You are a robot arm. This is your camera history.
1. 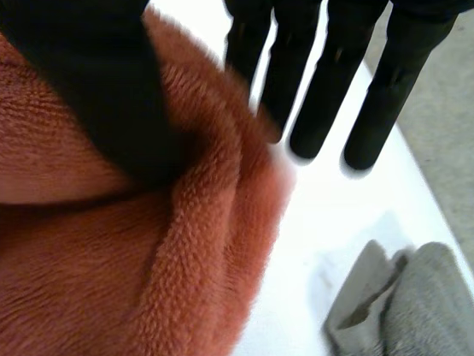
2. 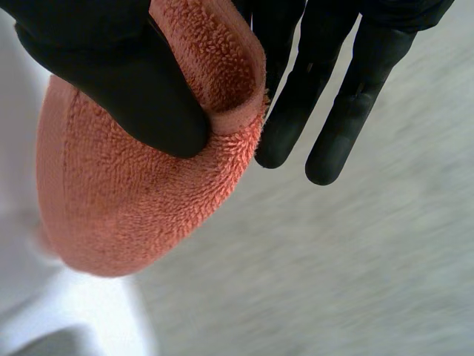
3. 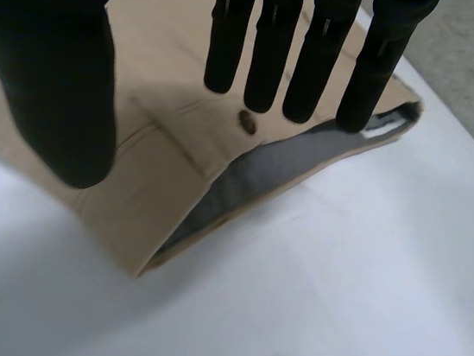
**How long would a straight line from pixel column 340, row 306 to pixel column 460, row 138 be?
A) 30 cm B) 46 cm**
B

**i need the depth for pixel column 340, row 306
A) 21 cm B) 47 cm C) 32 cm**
A

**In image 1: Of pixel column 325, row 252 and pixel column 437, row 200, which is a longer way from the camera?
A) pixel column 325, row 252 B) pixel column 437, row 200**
B

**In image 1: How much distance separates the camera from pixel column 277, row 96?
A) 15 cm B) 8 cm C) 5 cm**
A

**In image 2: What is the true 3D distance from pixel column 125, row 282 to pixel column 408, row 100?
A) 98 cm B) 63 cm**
B

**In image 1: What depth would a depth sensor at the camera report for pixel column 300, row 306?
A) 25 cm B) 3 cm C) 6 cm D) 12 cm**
A

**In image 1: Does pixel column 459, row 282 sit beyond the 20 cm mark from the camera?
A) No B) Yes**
B

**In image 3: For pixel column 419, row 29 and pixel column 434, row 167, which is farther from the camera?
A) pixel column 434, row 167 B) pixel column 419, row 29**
B

